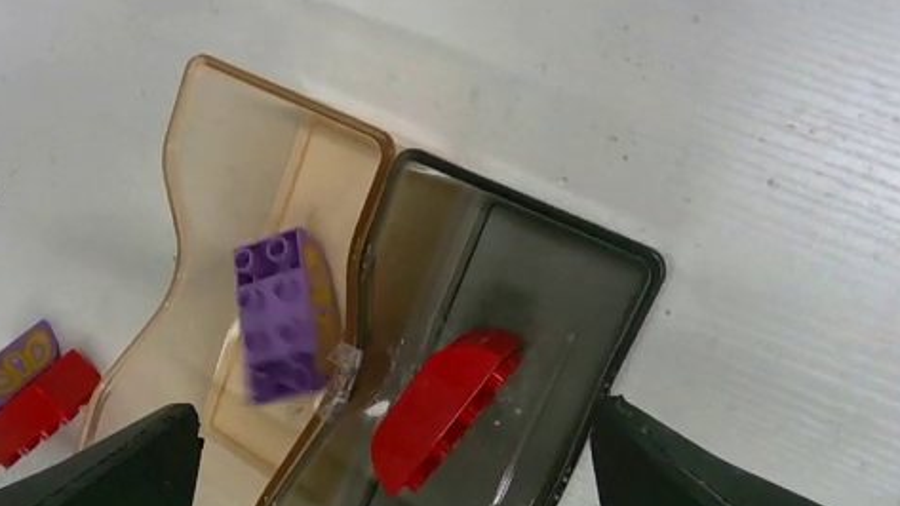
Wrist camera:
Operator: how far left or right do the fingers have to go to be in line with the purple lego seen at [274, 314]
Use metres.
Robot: left by 0.048 metres
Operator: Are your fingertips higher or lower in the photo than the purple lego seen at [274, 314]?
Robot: lower
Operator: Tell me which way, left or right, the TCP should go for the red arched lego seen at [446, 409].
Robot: right
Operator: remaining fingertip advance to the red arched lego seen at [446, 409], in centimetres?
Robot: approx. 5.2 centimetres
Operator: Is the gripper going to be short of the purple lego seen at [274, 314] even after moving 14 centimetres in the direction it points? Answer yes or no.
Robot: no
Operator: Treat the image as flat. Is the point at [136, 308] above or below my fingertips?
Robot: above
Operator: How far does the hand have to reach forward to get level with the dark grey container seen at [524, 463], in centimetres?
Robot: approx. 5.2 centimetres
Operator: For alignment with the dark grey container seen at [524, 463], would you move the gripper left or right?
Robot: right
